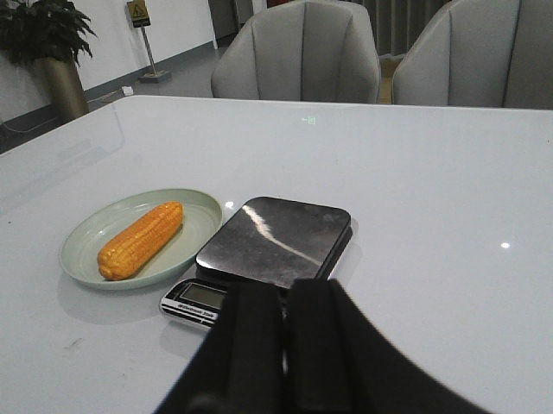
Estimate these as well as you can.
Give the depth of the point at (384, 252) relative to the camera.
18.6 inches.

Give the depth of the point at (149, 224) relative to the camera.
19.9 inches.

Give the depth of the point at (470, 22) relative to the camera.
40.0 inches.

